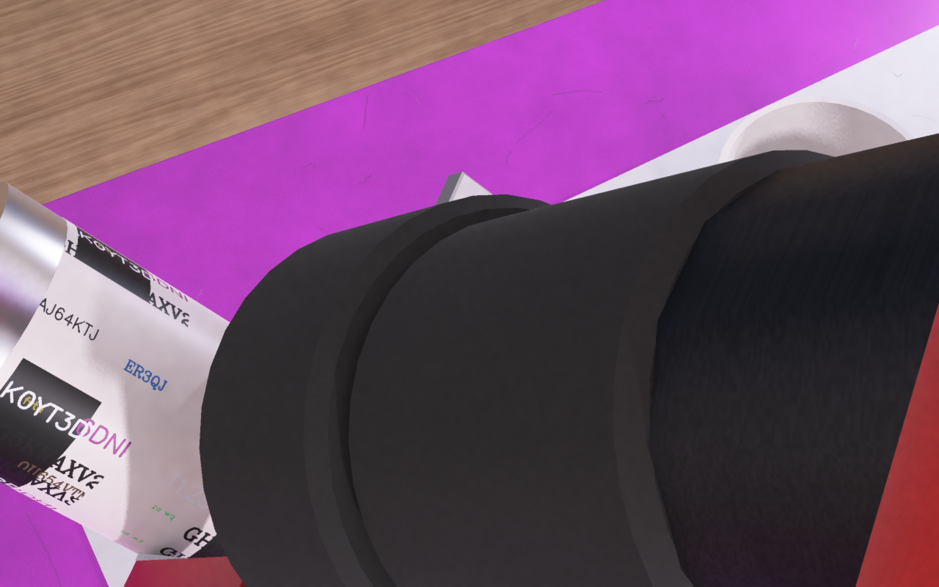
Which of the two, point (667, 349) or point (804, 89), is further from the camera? Point (804, 89)
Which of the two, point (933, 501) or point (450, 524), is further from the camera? Point (450, 524)
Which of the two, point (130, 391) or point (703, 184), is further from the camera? Point (130, 391)
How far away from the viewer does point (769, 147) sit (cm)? Approx. 61.9 cm
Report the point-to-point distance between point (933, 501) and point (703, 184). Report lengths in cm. Approx. 7.4 cm
